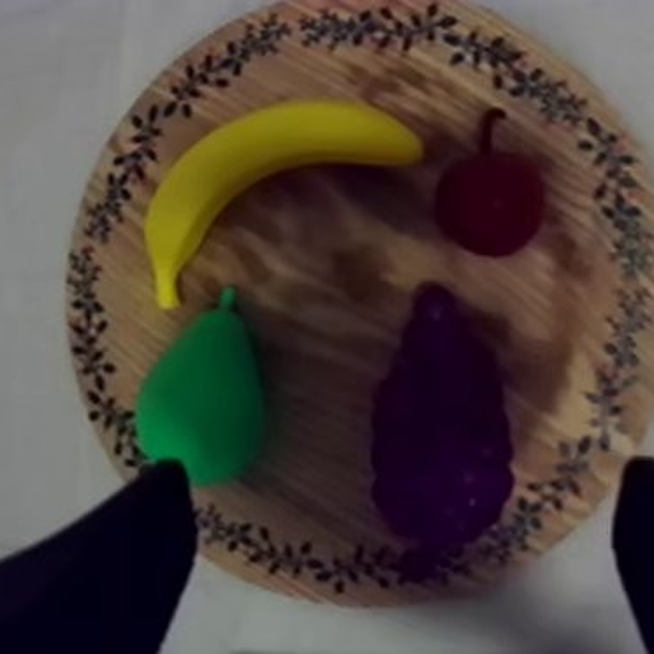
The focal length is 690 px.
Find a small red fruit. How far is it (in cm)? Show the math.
Pixel: (491, 192)
Endpoints: (460, 163), (541, 219)
Size in pixels = √((541 − 460)² + (219 − 163)²) = 98 px
Real size ≈ 4.1 cm
Distance from the camera = focal length × real size ÷ size in pixels = 690 × 4.1 ÷ 98 = 28.9 cm
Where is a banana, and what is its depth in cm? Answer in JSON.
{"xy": [297, 134], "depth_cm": 28.3}
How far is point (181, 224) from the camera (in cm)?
29.6
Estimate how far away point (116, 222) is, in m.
0.320
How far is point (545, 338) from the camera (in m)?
0.314
